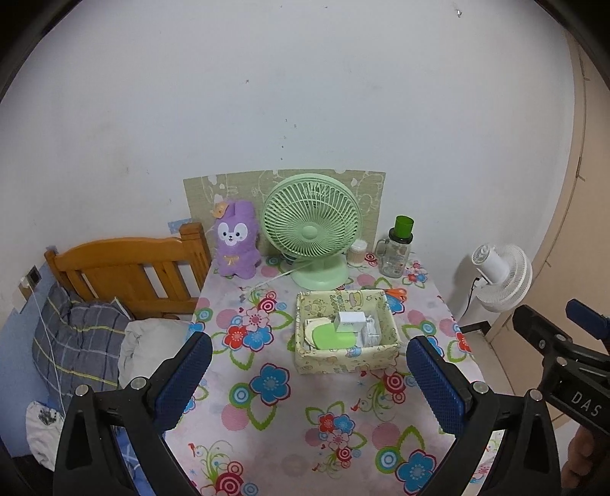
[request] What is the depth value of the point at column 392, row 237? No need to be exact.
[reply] It's about 0.62 meters away.
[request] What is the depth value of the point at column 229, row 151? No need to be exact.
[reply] It's about 0.55 meters away.
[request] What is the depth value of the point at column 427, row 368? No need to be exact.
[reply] It's about 0.09 meters away.
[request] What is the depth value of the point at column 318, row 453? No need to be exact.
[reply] It's about 0.32 meters away.
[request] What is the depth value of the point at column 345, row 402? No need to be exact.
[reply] It's about 0.40 meters away.
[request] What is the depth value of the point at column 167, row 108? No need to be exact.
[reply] It's about 0.44 meters away.
